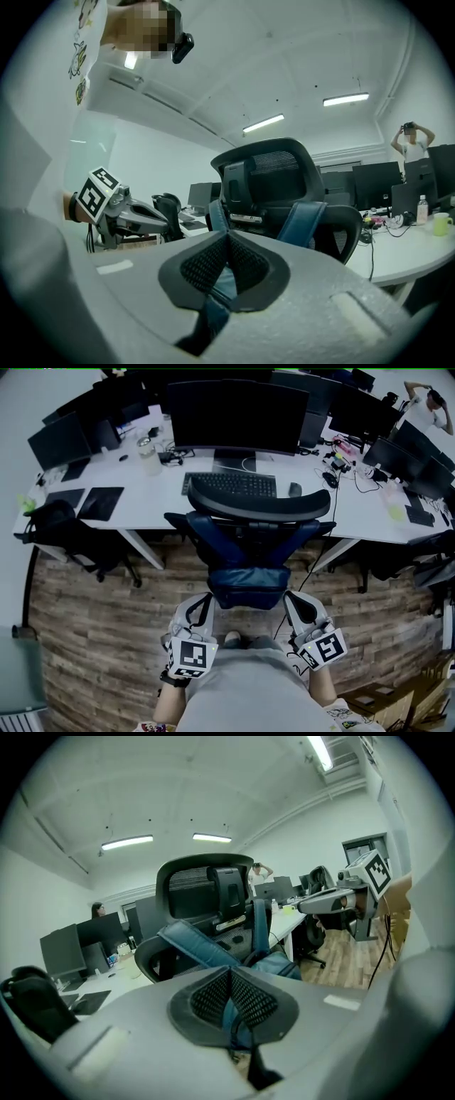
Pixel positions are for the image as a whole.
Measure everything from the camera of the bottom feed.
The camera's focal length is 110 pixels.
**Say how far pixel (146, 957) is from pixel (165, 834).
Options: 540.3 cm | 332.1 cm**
332.1 cm

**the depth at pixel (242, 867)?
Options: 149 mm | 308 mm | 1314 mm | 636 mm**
308 mm

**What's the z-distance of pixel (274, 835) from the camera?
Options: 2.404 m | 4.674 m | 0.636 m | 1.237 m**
2.404 m

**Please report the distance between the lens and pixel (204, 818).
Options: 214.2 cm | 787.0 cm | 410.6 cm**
214.2 cm

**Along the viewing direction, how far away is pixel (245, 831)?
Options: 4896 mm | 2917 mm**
2917 mm

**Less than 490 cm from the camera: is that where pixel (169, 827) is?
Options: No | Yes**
Yes

